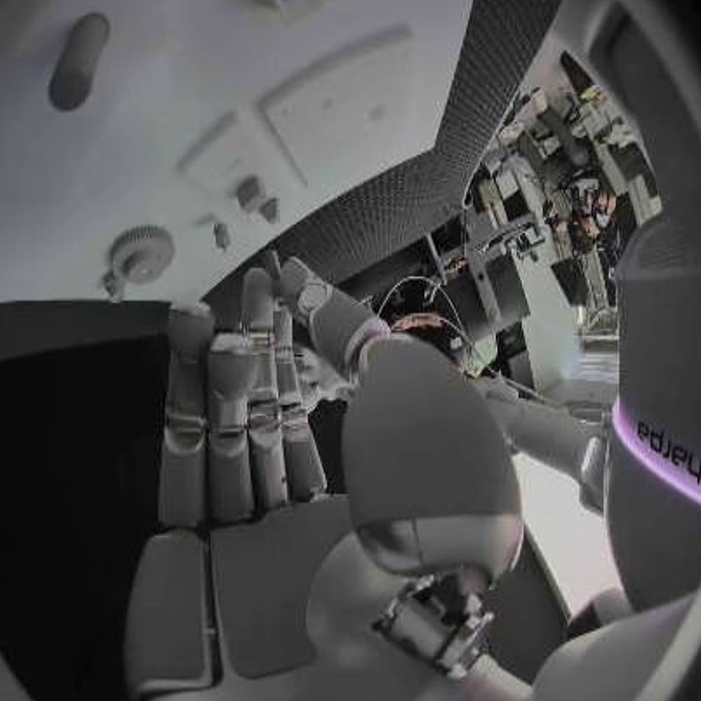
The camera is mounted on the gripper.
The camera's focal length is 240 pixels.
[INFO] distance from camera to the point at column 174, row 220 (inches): 6
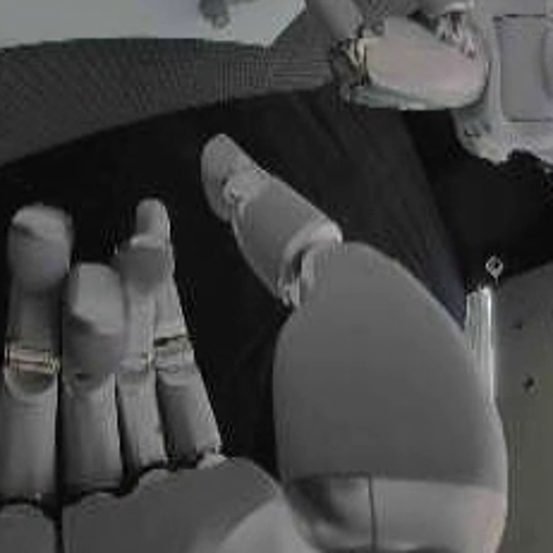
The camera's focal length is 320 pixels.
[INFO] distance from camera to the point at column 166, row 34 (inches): 9
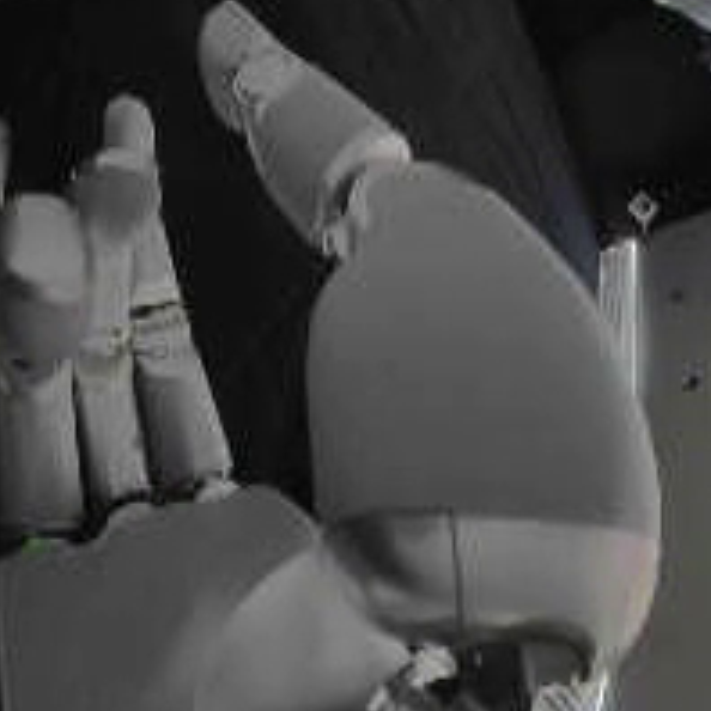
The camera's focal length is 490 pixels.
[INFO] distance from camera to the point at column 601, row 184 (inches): 107
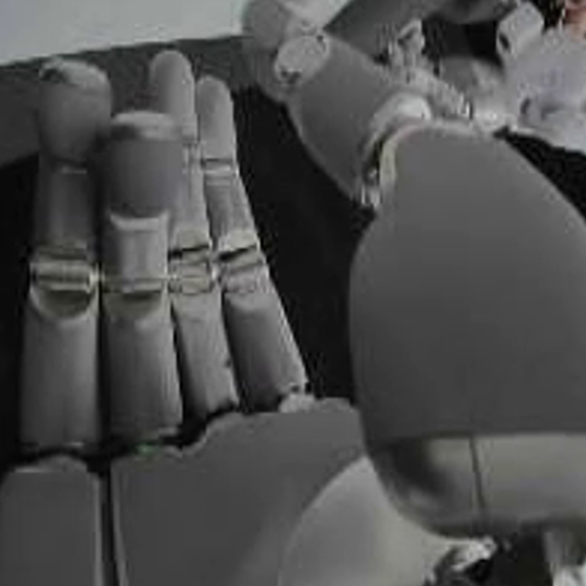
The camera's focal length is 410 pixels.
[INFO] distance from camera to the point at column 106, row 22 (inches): 7
